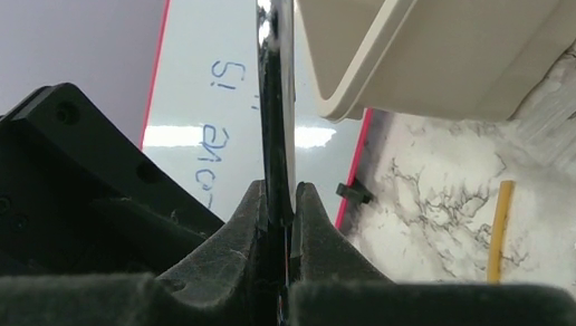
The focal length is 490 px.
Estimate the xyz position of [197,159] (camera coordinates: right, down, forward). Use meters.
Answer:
(-0.115, -0.006, 0.621)

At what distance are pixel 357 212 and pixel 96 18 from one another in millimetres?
447

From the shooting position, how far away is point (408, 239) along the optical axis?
44.9cm

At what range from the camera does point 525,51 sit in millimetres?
296

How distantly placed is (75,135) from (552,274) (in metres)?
0.28

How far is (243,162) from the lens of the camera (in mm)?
589

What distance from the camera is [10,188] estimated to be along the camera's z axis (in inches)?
6.09

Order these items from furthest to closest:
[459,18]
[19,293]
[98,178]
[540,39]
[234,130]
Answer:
[234,130]
[540,39]
[459,18]
[98,178]
[19,293]

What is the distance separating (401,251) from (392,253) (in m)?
0.01

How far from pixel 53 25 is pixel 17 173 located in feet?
1.92

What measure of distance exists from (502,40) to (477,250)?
0.16 metres

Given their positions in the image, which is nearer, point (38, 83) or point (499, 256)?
point (499, 256)

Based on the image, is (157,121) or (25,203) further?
(157,121)

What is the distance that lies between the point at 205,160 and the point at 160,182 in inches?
17.80

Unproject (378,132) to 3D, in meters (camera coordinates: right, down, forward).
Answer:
(0.101, -0.034, 0.533)

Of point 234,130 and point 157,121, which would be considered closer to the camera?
point 234,130

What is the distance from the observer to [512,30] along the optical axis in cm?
27.8

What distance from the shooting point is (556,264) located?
295 millimetres

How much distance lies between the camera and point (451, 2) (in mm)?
252

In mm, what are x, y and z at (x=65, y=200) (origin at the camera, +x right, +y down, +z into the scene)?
(-75, 12, 166)

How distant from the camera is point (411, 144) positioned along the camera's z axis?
47.1cm

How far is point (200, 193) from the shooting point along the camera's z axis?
2.053ft

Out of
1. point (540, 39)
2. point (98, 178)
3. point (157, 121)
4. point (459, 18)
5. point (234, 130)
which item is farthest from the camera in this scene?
point (157, 121)
